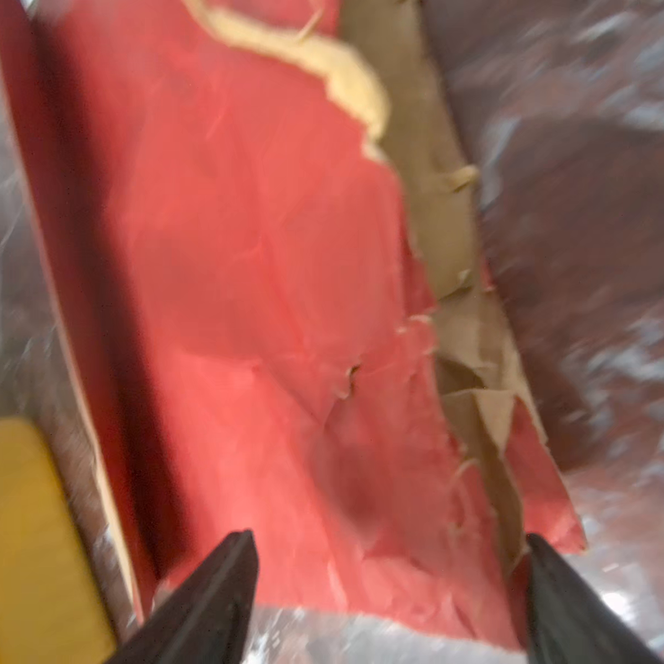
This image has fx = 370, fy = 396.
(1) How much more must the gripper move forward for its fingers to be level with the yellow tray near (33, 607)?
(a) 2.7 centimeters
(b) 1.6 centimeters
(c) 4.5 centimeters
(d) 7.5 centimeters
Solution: d
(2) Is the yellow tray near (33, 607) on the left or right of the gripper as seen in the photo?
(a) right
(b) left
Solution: b
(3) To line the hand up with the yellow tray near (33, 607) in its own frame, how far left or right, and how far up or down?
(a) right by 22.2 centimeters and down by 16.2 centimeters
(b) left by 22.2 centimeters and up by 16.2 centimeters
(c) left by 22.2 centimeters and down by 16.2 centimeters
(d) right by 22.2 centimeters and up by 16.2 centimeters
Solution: c
